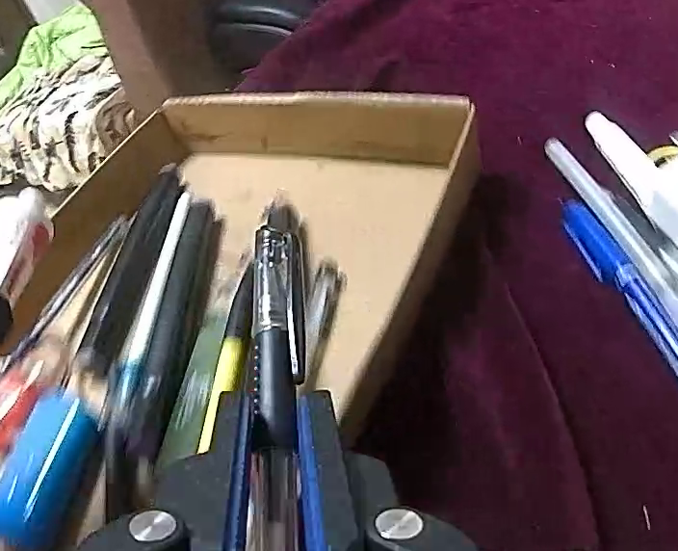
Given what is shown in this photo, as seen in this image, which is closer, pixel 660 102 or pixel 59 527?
pixel 59 527

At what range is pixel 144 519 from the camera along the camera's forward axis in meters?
0.078

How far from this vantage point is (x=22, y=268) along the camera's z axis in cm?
16.6

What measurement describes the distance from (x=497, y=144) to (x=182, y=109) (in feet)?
0.618

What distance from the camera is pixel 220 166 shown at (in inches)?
13.73

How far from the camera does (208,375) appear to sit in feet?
0.713

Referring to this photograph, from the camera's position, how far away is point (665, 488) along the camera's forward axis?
0.520 ft

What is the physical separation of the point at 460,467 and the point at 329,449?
0.098m

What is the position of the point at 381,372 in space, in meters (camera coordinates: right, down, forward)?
(0.014, 0.032, 0.194)

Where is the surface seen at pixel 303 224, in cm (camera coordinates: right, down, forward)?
(-1.7, -2.4, 28.4)

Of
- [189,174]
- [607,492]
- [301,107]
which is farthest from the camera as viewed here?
[189,174]

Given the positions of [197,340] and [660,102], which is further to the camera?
[660,102]

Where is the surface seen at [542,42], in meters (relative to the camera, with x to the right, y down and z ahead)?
(0.141, -0.155, 0.363)

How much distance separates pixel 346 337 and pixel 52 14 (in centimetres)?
331.9

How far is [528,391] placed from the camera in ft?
0.633

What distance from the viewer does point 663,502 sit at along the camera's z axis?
0.156 meters

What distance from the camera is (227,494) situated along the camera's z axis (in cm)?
8.7

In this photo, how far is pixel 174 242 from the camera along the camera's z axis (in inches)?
10.77

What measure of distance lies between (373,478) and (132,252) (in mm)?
227

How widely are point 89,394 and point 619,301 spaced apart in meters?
0.227

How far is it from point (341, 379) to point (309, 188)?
0.122 meters

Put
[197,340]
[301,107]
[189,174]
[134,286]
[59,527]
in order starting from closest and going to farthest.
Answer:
[59,527]
[197,340]
[134,286]
[301,107]
[189,174]

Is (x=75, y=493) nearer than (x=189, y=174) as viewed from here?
Yes
